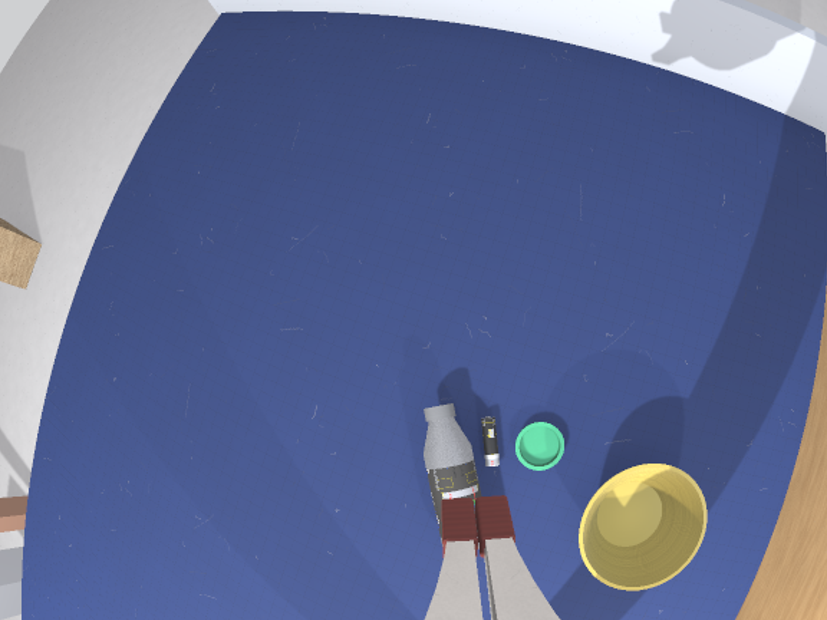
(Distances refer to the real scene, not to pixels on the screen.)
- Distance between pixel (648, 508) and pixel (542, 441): 141 millimeters
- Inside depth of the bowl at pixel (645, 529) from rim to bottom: 57 millimeters
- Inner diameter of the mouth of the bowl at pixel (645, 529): 121 millimeters
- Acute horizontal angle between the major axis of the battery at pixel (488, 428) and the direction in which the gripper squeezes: 87 degrees
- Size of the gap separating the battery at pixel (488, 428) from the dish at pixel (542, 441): 17 millimeters
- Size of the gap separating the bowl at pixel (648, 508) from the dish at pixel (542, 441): 53 millimeters
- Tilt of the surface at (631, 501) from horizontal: 0 degrees
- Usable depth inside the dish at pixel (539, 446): 8 millimeters
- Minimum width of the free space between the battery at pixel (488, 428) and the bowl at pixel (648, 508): 100 millimeters
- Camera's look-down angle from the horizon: 74 degrees
